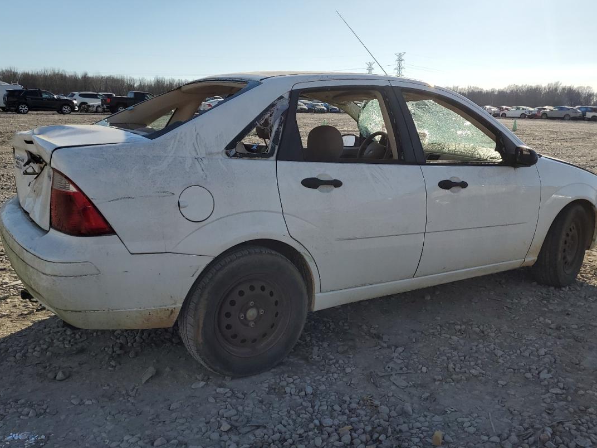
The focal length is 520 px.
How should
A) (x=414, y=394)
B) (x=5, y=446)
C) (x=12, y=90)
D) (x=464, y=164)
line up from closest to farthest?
(x=5, y=446) → (x=414, y=394) → (x=464, y=164) → (x=12, y=90)

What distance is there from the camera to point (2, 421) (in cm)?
261

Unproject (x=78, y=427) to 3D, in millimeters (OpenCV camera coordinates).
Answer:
(-1106, 1020, 2596)

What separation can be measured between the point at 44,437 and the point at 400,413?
181 centimetres

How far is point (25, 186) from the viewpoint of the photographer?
3102 mm

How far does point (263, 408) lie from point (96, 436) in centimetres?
85

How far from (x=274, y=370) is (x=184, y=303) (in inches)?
29.5

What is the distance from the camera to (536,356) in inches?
136

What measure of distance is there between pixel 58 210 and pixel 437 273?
2522mm

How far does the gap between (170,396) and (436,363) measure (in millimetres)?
1669

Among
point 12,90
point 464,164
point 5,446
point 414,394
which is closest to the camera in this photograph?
point 5,446

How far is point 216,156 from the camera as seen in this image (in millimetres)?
2826

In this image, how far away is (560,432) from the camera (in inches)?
105

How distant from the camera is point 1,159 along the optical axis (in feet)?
37.5

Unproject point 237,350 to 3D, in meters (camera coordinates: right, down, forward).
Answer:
(-0.35, 0.73, 3.00)

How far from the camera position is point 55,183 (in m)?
2.61

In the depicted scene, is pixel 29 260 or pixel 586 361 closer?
pixel 29 260

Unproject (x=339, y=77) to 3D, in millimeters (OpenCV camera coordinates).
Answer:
(273, -963, 3448)

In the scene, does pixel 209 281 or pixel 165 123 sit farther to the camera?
pixel 165 123

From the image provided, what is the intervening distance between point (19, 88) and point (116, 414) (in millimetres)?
39281

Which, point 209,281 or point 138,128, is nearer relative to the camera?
point 209,281

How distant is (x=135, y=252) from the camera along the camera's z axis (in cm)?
260

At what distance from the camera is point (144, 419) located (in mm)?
2688
